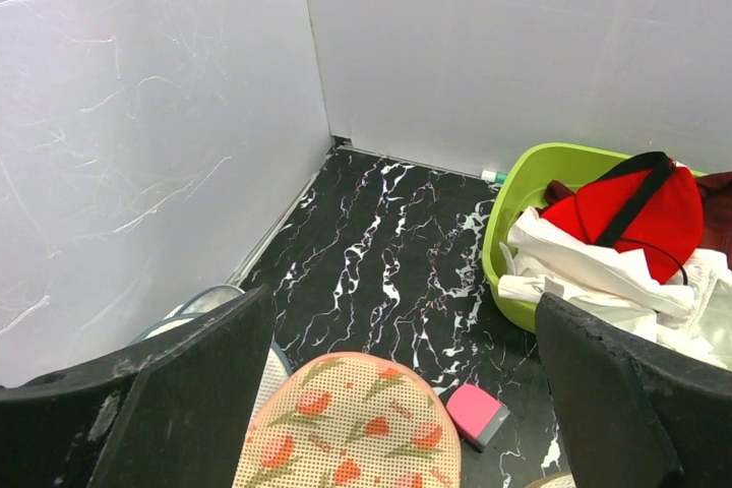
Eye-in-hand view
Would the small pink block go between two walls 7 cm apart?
Yes
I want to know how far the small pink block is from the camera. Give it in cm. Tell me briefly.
About 40.8 cm.
